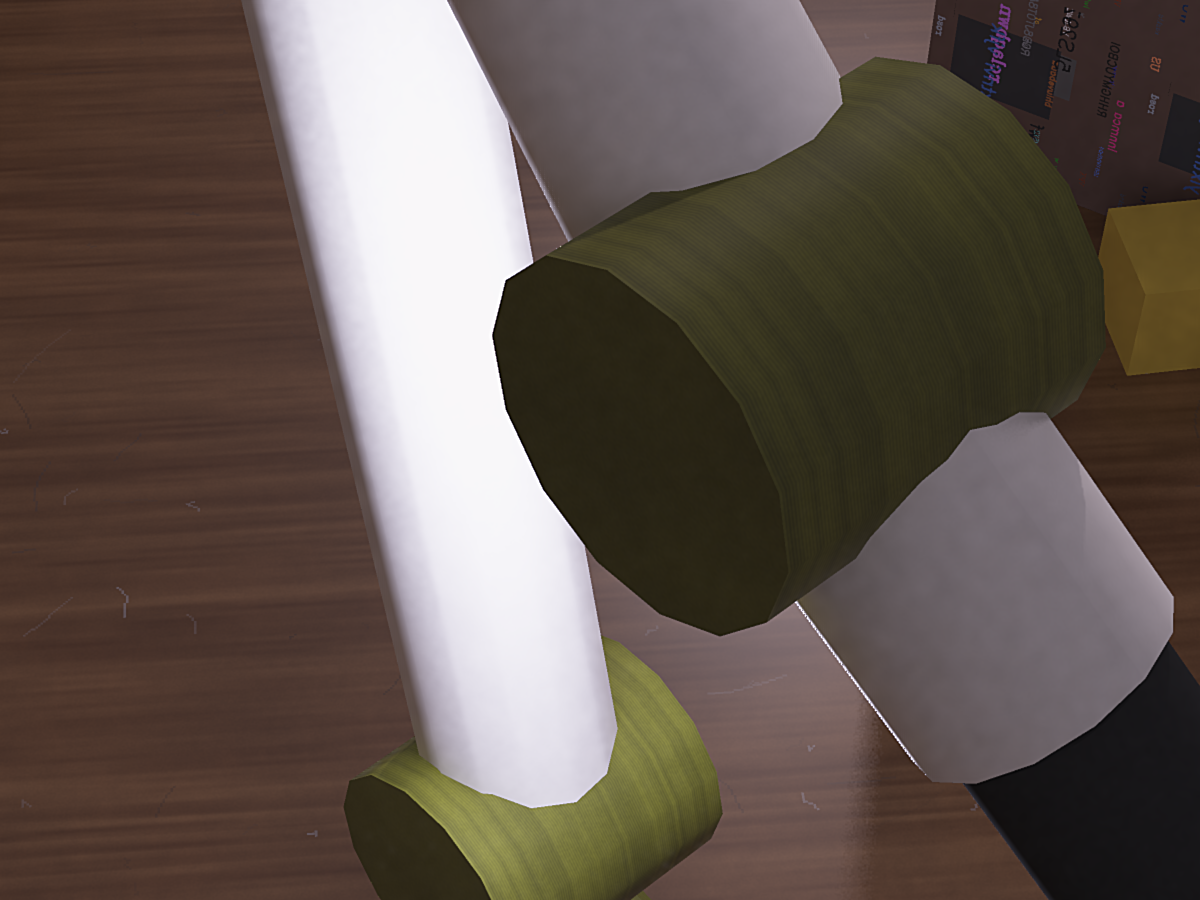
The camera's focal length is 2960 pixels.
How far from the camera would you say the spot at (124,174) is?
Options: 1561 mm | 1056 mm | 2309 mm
1056 mm
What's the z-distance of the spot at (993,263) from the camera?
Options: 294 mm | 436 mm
436 mm
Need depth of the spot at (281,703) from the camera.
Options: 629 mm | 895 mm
895 mm
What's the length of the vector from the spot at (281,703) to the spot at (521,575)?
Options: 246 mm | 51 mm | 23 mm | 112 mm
246 mm
